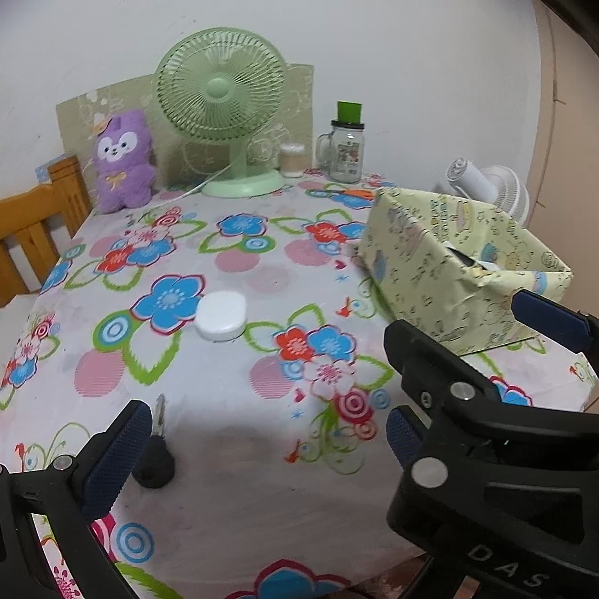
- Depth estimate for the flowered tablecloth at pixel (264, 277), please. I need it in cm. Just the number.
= 30.5
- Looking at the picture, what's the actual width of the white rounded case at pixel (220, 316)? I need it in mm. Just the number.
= 46
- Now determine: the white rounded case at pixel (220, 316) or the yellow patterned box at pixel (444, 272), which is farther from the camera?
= white rounded case
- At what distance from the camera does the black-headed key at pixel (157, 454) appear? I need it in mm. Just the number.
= 166
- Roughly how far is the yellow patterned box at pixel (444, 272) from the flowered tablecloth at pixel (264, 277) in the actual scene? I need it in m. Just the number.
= 0.188
